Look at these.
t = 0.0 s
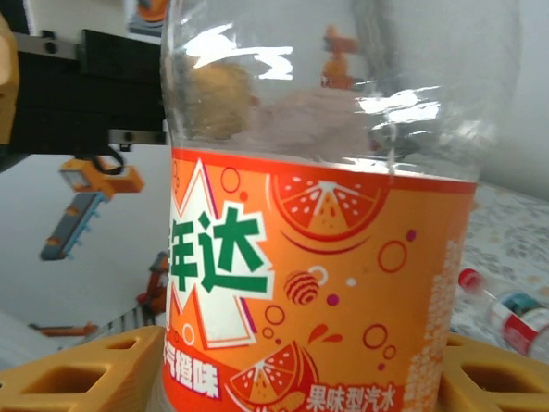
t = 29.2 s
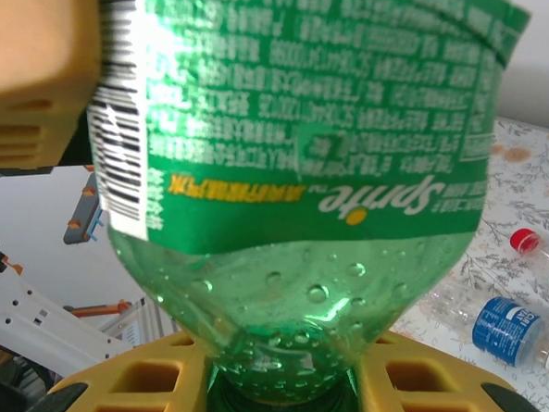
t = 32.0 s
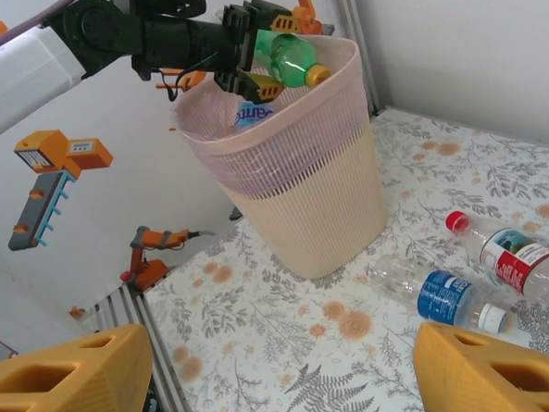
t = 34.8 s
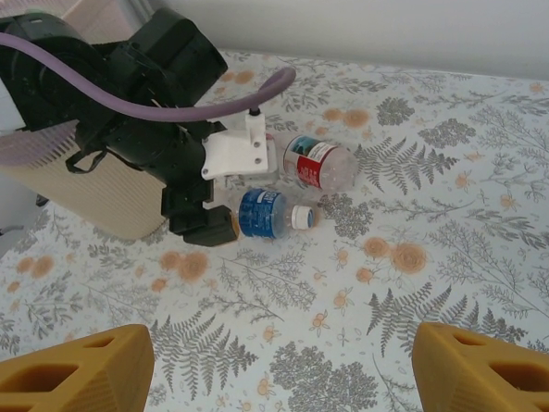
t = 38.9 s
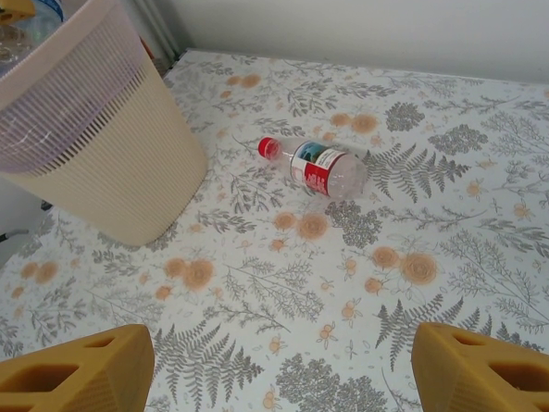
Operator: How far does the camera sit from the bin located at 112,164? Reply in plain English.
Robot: Depth: 44.6 cm.
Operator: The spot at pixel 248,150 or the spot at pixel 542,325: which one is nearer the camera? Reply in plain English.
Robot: I'd say the spot at pixel 542,325.
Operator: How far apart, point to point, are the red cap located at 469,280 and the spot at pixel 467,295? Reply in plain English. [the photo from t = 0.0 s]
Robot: I'd say 3.3 cm.
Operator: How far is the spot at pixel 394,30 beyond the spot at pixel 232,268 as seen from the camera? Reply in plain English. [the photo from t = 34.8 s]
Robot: 11.6 cm farther.
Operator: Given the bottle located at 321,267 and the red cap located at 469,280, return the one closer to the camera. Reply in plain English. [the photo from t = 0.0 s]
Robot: the bottle
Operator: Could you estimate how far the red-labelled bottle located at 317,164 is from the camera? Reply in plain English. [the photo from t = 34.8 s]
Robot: The depth is 47.1 cm.
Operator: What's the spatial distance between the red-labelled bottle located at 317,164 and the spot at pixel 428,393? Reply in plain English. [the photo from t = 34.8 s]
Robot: About 40.0 cm, straight-line.
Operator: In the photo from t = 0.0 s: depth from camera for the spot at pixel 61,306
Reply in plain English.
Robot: The depth is 76.0 cm.
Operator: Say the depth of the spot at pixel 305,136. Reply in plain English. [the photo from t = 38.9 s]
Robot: Its depth is about 59.6 cm.
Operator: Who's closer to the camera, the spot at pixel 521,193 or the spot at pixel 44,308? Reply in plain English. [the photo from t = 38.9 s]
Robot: The spot at pixel 521,193 is in front.
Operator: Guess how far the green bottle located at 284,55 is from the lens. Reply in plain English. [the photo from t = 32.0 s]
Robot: 47.3 cm from the camera.
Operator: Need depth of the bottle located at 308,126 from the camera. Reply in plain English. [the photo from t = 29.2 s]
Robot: 4.3 cm.
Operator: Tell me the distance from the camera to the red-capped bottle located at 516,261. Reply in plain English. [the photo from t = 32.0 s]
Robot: Around 42.1 cm.
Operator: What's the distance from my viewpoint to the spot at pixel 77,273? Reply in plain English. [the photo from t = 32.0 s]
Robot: 74.2 cm from the camera.
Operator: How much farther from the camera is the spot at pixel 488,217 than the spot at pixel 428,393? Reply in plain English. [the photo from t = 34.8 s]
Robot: Roughly 35.2 cm.
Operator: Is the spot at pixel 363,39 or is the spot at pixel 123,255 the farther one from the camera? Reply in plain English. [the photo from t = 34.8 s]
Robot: The spot at pixel 363,39, I'd say.
